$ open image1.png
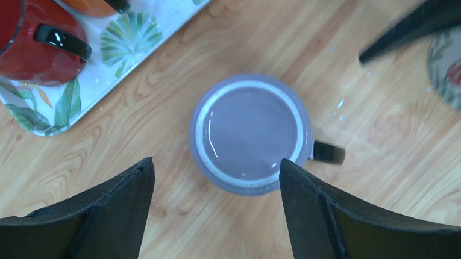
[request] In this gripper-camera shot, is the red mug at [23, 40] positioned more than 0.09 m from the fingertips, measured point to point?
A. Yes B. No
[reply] A
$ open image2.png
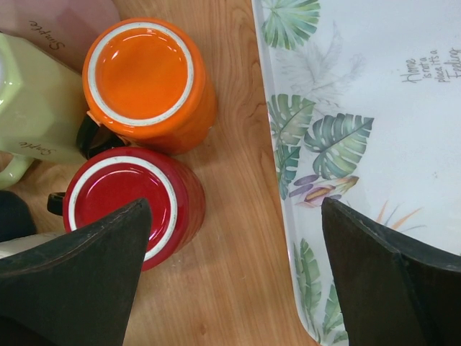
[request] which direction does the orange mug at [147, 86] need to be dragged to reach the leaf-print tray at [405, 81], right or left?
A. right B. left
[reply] A
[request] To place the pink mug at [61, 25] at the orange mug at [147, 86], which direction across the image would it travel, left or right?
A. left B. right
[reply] B
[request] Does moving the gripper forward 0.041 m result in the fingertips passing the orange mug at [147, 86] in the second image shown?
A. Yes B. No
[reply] B
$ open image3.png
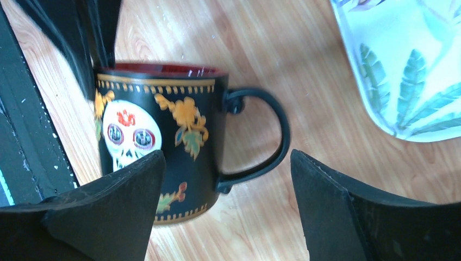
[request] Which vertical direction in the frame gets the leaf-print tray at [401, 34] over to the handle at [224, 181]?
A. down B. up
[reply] A
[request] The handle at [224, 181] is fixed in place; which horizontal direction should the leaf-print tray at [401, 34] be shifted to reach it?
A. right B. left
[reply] B
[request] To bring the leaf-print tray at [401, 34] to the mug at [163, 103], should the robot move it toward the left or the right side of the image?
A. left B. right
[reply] A
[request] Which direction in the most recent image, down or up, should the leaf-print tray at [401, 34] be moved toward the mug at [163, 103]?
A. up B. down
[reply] B
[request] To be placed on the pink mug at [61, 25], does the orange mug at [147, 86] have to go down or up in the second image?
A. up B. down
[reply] A
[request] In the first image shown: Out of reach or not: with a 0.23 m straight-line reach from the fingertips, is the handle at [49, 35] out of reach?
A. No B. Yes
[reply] A
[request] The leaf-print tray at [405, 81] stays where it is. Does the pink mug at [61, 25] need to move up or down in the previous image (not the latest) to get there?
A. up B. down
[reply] B
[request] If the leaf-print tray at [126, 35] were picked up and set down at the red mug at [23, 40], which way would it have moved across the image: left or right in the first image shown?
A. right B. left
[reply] B
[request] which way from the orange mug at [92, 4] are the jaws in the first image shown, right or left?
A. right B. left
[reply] A
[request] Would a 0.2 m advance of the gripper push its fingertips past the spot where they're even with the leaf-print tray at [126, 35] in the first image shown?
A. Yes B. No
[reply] A
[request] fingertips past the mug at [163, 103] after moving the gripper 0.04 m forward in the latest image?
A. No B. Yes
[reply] B
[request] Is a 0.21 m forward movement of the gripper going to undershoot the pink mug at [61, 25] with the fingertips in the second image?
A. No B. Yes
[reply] A
